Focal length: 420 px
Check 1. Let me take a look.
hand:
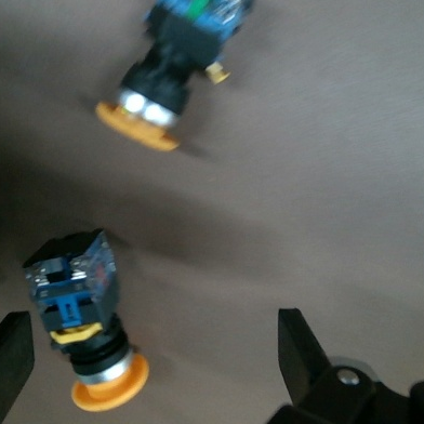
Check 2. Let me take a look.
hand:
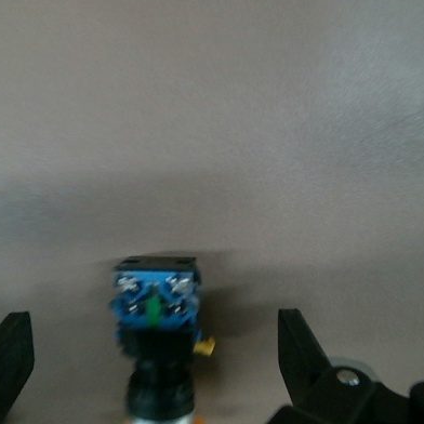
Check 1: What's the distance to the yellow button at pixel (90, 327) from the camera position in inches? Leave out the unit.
7

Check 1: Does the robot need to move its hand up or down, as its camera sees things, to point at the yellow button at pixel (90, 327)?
down

